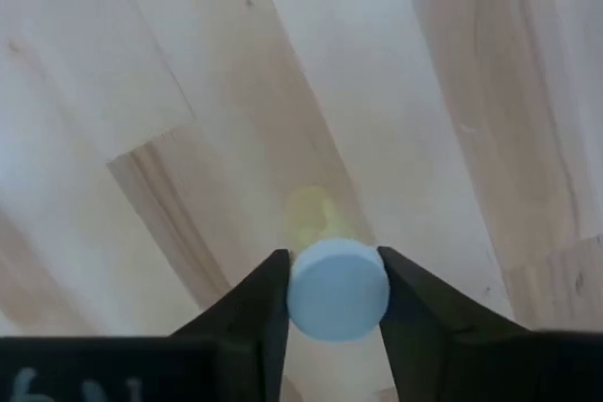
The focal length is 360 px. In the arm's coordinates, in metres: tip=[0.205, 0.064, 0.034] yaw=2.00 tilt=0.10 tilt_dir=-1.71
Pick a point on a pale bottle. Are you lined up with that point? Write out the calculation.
Pale bottle: at (337, 287)
Spot straight below the gripper: (328, 263)
Gap right in the picture ≈ 0.002 m
Gap up in the picture ≈ 0.006 m (measured in the arm's xy plane; from this camera angle, the point appears below the landing spot)
Picture right, in the arm's axes = (cos(yaw), sin(yaw)) = (cos(2.00), sin(2.00)) = (-0.416, 0.909)
Picture up, in the arm's axes = (-sin(yaw), cos(yaw)) = (-0.909, -0.416)
Move = gap right × picture right + gap up × picture up = 0.002 × (-0.416, 0.909) + 0.006 × (-0.909, -0.416) = (-0.006, -0.001) m
Goal = tip + move = (0.205, 0.064) + (-0.006, -0.001) = (0.199, 0.063) m
Length of the move = √((-0.006)² + (-0.001)²) = 0.006 m
Lined up (within 0.02 m)? 0.006 < 0.02, so yes
